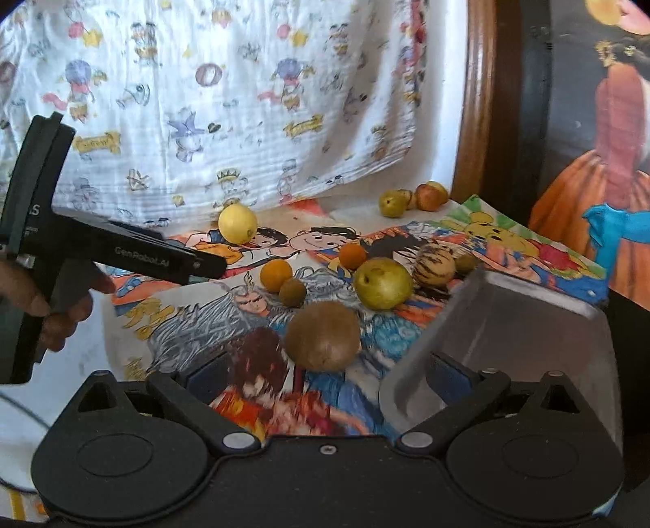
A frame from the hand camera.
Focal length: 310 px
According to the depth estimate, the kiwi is 208 millimetres from the camera.
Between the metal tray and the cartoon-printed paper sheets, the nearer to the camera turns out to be the cartoon-printed paper sheets.
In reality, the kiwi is 57 millimetres wide.
